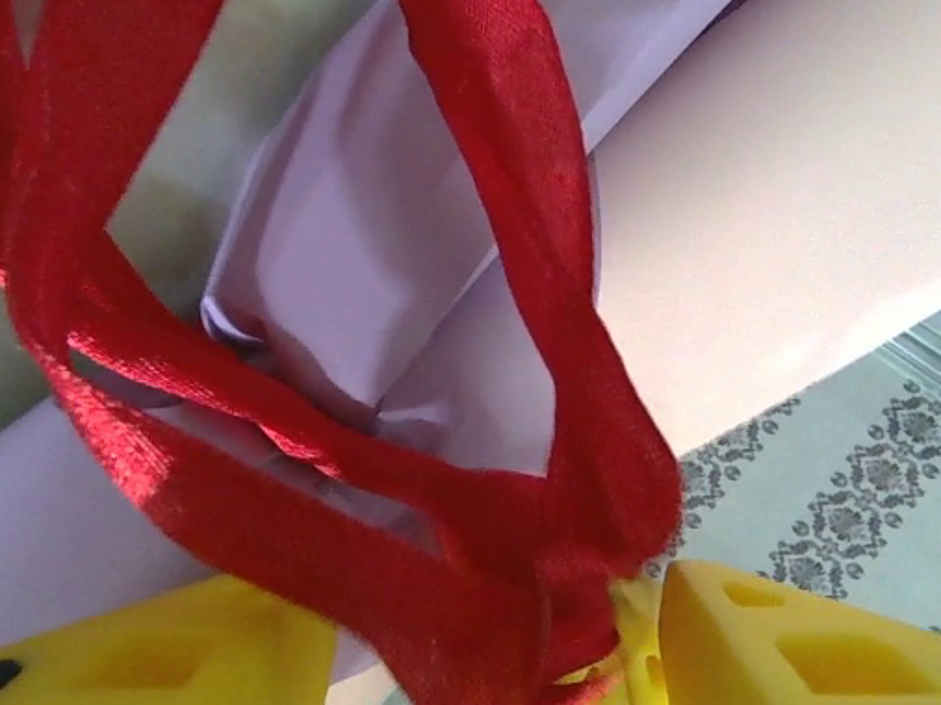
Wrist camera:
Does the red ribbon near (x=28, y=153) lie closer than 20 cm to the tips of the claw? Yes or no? Yes.
